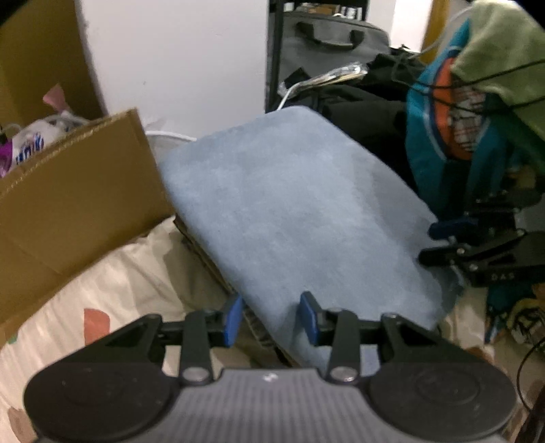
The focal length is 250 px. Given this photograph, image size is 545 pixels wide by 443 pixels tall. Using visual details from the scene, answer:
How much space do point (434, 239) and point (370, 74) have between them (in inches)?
15.96

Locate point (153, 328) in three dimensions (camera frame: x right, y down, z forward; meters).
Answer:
(-0.042, 0.033, 0.081)

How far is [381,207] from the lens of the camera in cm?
22.8

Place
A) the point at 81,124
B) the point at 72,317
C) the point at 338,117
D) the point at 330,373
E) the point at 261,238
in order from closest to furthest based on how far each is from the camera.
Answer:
the point at 330,373, the point at 261,238, the point at 81,124, the point at 72,317, the point at 338,117

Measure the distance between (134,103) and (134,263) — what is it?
8.42 inches

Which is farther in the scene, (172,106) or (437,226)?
(172,106)

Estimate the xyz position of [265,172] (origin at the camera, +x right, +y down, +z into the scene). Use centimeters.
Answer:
(-0.3, -6.3, 23.1)

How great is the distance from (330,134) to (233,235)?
184 mm

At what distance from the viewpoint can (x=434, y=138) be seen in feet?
0.80

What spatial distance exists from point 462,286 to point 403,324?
154mm

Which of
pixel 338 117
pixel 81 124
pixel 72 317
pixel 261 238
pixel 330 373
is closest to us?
pixel 330 373

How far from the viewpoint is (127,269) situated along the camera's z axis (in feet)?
1.03

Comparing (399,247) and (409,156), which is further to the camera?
(409,156)

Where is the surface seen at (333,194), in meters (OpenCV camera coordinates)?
(0.059, -0.041, 0.224)

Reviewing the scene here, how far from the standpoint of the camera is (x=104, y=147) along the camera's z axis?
20.8cm

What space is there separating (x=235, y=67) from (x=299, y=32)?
12.60 inches

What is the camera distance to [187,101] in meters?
0.27

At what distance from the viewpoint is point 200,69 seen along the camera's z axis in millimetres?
250

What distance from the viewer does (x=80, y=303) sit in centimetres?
28.2

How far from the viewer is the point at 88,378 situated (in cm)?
4.7

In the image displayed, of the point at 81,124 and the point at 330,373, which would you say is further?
the point at 81,124

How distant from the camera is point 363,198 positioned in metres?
0.23

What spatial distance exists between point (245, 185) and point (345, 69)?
1.469 ft
